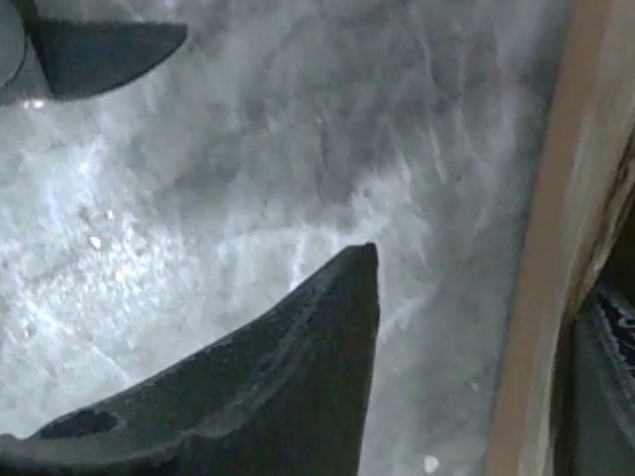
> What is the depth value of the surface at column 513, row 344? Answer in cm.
About 17.5 centimeters.
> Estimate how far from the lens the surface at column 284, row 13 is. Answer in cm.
About 14.3 centimeters.
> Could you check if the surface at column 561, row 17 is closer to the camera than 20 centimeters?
Yes.
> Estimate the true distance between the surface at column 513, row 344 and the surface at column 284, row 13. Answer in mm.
About 81 millimeters.
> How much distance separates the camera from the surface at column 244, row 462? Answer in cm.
About 7.4 centimeters.
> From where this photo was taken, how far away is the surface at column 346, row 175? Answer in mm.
About 160 millimeters.
